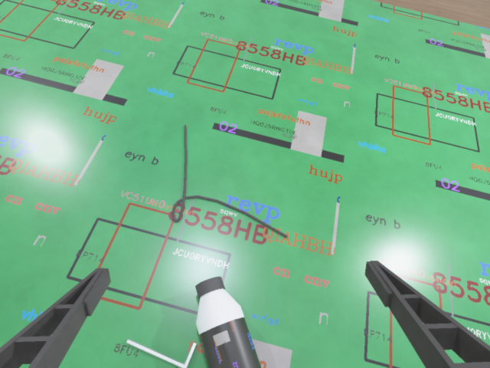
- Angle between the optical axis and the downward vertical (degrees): 30
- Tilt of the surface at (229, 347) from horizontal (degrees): 2
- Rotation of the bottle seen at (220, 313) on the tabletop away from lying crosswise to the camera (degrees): 70
